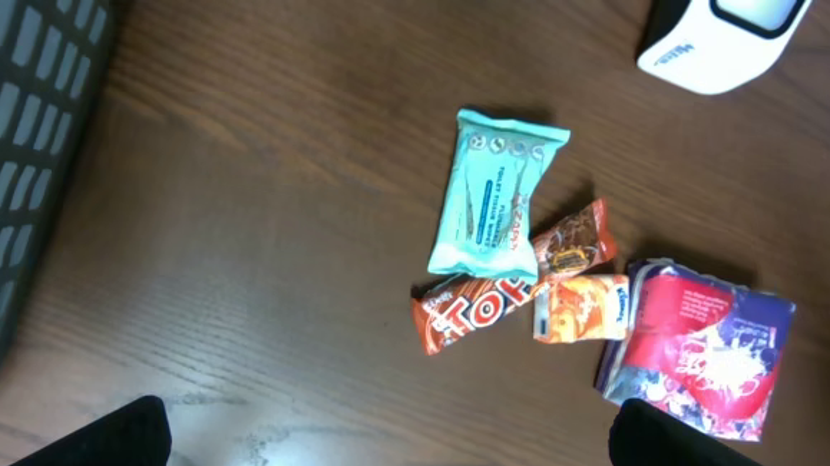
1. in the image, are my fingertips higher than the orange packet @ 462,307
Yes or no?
No.
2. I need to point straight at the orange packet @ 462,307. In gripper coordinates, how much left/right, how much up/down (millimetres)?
The sideways and vertical offset from the gripper's axis to the orange packet @ 462,307 is 58 millimetres to the right and 120 millimetres down.
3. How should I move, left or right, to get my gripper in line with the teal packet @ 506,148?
To bring the tool in line with the teal packet @ 506,148, nudge it right.
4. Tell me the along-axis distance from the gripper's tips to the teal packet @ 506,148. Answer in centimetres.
Depth-wise, along the approach, the teal packet @ 506,148 lies in front of the fingers by 28 centimetres.
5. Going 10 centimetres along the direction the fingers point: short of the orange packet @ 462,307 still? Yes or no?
Yes.
